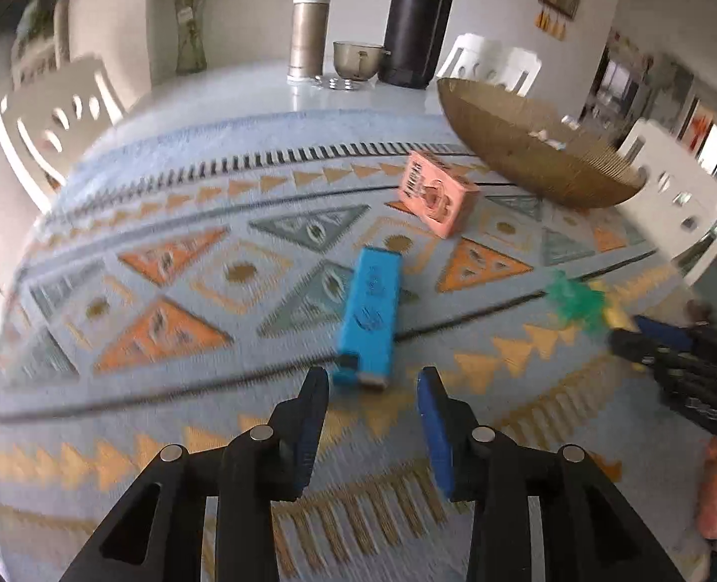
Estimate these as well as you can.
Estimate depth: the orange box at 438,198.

~193 millimetres

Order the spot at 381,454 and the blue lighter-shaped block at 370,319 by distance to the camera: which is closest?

the spot at 381,454

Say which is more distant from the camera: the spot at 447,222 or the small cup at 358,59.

the small cup at 358,59

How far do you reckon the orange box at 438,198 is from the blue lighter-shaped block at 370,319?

~103 millimetres

